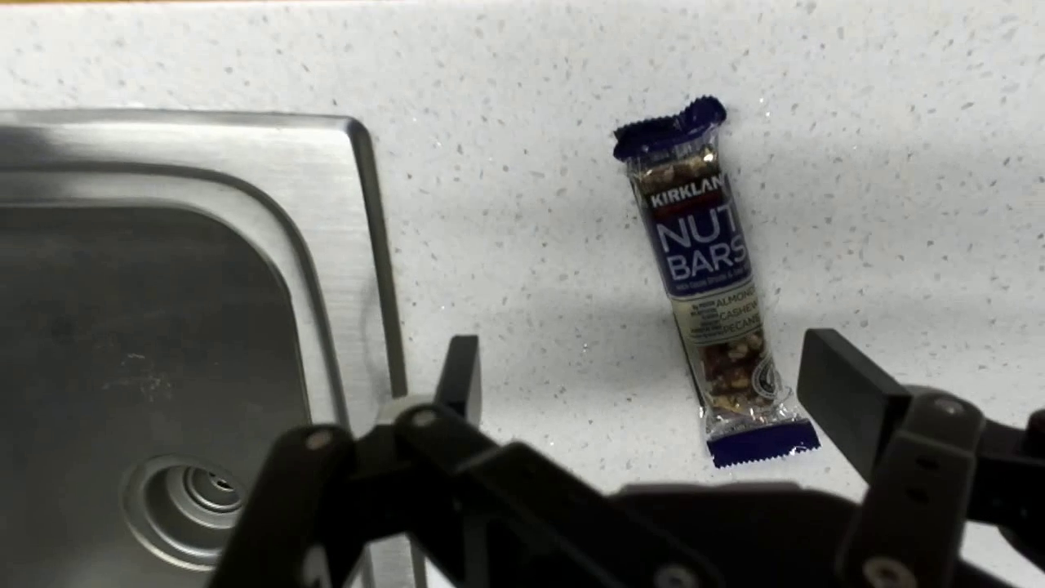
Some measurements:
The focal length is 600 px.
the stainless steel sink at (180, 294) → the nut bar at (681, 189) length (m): 0.355
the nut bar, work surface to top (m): 0.020
